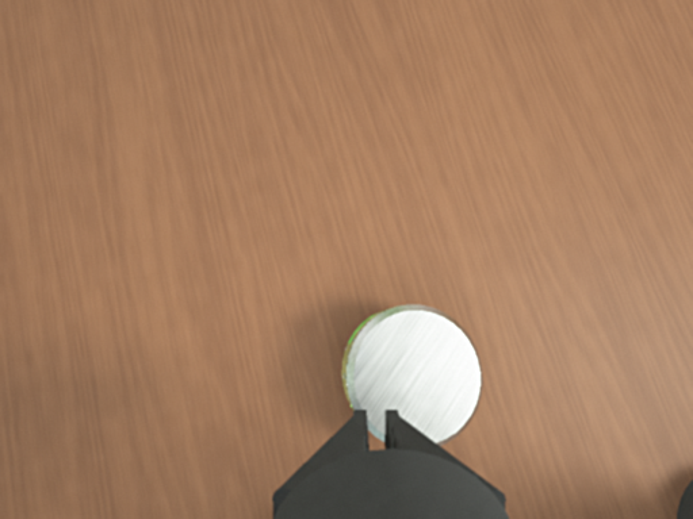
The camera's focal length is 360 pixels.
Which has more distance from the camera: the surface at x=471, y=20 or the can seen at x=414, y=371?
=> surface at x=471, y=20
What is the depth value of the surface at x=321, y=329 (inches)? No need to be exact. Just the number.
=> 10
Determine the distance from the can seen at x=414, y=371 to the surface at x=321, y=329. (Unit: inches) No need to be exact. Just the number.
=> 3
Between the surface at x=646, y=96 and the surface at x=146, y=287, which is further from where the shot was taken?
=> surface at x=646, y=96
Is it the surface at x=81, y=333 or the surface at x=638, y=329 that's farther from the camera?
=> surface at x=638, y=329
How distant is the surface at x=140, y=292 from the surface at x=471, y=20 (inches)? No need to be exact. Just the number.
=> 14
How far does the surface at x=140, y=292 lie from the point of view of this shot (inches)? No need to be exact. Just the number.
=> 10
